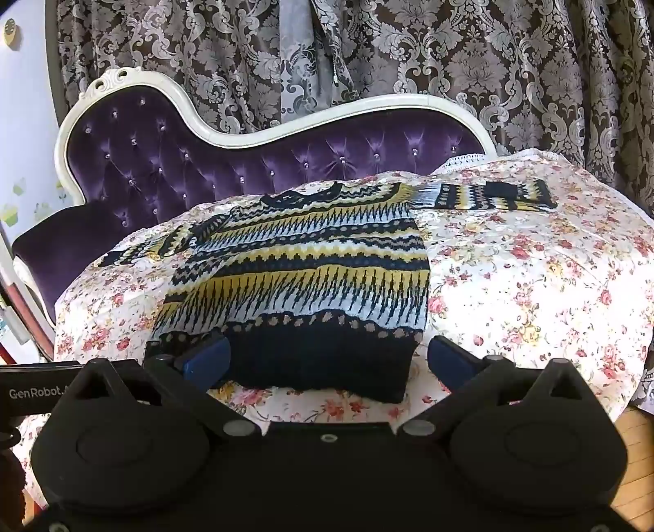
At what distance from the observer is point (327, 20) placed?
472 mm

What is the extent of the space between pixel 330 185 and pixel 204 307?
1.441 ft

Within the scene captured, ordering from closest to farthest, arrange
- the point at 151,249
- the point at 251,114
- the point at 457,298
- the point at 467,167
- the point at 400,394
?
1. the point at 400,394
2. the point at 457,298
3. the point at 151,249
4. the point at 467,167
5. the point at 251,114

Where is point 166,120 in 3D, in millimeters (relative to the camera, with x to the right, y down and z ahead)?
(-474, -429, 711)

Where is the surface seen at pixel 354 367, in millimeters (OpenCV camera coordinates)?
(19, 80, 241)

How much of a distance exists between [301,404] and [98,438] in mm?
191

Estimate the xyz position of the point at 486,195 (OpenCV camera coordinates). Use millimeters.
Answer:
(275, -129, 479)

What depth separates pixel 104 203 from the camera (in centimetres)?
70.0

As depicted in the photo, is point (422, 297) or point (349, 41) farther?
point (349, 41)

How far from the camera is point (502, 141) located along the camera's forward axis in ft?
2.165

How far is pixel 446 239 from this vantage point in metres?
0.397

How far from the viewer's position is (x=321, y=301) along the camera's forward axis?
0.307 m

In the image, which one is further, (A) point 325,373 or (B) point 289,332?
(B) point 289,332

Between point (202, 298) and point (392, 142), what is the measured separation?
55.6 cm

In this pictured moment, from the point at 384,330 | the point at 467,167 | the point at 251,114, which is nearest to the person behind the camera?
the point at 384,330

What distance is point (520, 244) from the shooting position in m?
0.345

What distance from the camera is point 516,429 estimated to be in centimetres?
4.9

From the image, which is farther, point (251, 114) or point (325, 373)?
point (251, 114)

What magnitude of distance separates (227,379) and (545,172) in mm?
724

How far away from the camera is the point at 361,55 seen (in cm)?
61.2

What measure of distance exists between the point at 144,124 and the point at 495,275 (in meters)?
0.921

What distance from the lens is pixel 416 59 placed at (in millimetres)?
597

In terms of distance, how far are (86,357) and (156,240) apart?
1.175 feet
